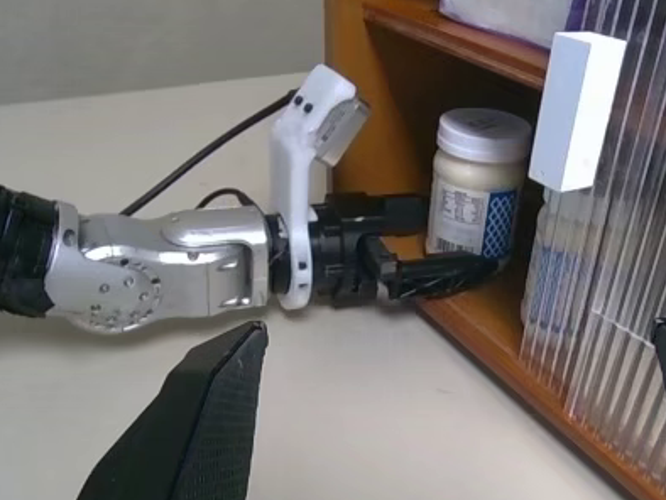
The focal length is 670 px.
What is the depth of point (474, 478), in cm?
30.7
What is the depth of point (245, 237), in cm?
34.8
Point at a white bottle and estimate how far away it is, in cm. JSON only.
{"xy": [485, 144], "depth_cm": 34.7}
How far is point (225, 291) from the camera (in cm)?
35.5
